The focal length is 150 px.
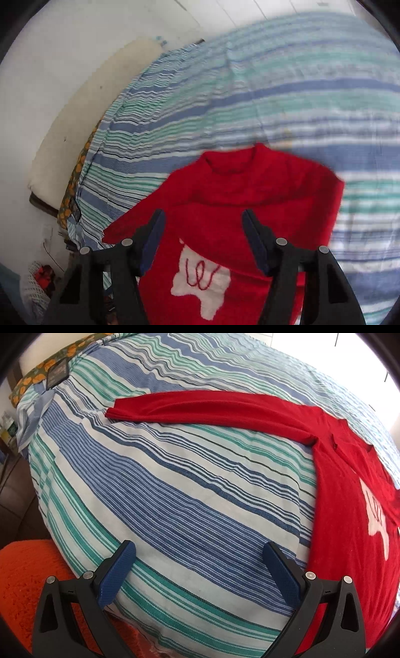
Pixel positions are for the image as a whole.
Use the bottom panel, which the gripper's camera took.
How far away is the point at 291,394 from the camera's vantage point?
26.5cm

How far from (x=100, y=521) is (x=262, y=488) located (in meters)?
0.157

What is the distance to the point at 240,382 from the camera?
26.0 centimetres

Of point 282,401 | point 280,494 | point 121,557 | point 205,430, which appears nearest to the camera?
point 121,557

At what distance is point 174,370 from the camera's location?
276 millimetres

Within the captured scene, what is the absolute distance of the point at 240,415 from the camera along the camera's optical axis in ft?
0.639

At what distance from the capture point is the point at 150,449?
16.2 centimetres

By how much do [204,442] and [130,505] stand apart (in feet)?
0.356

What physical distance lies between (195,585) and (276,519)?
0.091 meters

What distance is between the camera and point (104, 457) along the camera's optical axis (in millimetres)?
157

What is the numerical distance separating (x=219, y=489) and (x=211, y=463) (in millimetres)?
32

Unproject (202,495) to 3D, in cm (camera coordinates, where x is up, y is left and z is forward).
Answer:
(0.0, -0.2, 13.8)

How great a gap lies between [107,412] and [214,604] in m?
0.284

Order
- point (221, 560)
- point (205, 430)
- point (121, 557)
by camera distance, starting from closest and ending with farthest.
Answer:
1. point (121, 557)
2. point (221, 560)
3. point (205, 430)

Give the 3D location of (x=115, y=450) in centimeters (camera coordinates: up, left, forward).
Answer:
(5.5, 10.5, 16.3)

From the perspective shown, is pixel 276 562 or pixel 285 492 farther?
pixel 285 492

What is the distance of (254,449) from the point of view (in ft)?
0.559

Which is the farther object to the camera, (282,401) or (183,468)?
(282,401)

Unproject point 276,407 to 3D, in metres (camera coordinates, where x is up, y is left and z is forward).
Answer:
(0.156, -0.136, 0.213)

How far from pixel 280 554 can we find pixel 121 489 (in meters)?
0.146

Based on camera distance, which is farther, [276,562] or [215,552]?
[215,552]

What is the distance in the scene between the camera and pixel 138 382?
0.817 ft

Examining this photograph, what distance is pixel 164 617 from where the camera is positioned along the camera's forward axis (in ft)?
0.272
